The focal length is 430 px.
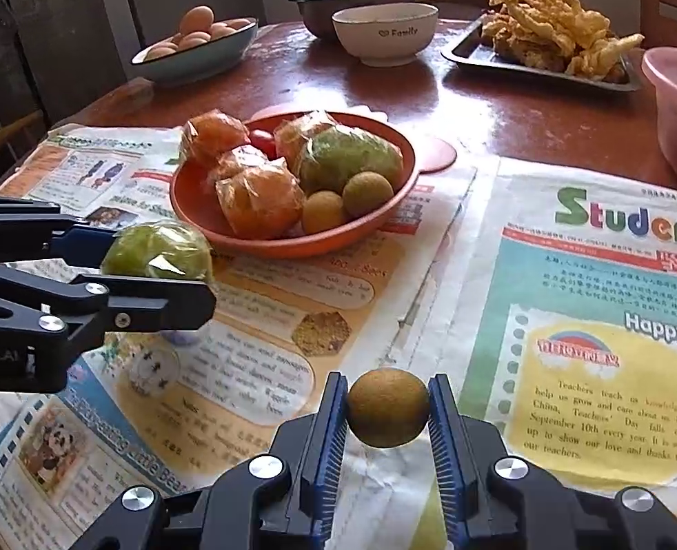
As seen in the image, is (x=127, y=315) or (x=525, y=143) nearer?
(x=127, y=315)

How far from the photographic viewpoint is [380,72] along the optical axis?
15.99 inches

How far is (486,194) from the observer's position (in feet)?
0.747

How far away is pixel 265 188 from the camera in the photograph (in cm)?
19.7

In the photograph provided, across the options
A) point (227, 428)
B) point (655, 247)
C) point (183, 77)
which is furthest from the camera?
point (183, 77)

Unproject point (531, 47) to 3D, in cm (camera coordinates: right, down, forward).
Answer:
(19.3, -23.9, 36.0)

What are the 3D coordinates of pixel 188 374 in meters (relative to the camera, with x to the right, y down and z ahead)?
(-0.067, 0.043, 0.175)

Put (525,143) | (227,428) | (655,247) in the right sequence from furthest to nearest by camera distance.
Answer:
(525,143) → (655,247) → (227,428)

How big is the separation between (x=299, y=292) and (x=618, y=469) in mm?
156

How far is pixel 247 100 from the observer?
401mm

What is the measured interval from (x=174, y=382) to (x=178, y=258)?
5.9cm

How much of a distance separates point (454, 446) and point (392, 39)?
39.8cm

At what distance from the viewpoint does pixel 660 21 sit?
654 mm

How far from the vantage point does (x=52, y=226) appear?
0.158 metres

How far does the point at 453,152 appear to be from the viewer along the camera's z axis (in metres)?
0.222

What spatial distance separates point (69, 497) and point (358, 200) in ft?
0.627

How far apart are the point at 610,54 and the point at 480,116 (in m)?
0.172

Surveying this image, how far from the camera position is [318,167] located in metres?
0.213

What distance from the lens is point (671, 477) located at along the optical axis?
104mm

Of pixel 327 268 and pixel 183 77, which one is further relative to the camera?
pixel 183 77

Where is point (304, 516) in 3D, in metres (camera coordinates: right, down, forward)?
(-0.007, 0.044, 0.069)

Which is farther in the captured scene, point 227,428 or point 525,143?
point 525,143

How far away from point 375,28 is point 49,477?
431mm
